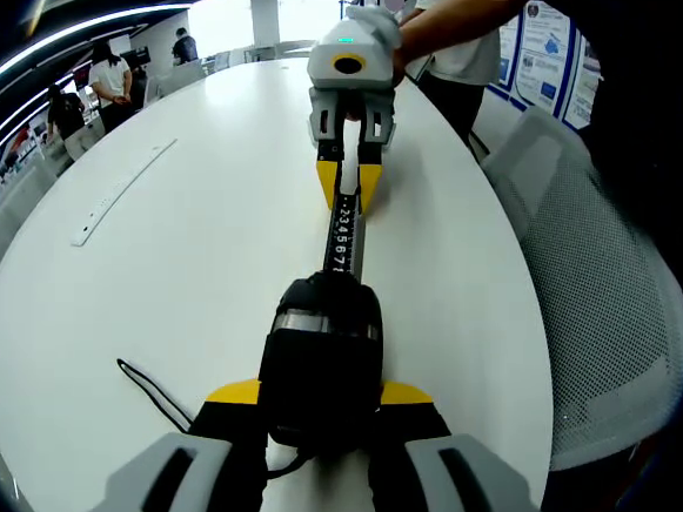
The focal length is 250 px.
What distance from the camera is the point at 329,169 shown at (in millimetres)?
222

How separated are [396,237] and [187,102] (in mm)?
881

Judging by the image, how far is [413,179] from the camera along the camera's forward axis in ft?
0.990

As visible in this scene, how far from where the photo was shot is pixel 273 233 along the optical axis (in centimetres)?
22.8

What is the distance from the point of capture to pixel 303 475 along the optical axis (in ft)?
0.349

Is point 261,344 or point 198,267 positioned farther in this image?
point 198,267

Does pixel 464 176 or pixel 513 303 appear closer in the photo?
pixel 513 303

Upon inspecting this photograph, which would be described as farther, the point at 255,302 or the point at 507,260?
the point at 507,260

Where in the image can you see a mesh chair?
(586, 253)

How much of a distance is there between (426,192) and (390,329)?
0.185 meters

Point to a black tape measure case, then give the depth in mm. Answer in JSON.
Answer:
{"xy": [320, 357], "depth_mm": 79}

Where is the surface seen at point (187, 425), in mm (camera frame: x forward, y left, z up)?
(114, 103, -114)

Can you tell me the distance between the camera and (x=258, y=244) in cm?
21.8

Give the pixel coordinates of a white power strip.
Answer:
(116, 192)

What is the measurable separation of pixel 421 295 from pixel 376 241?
2.58 inches

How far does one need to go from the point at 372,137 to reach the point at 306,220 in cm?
10.3

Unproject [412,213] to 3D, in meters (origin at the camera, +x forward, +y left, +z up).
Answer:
(0.258, -0.076, 0.046)

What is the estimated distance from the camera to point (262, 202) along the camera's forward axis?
0.841 feet

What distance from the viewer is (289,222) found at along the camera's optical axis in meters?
0.238

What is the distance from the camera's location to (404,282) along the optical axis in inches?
7.93
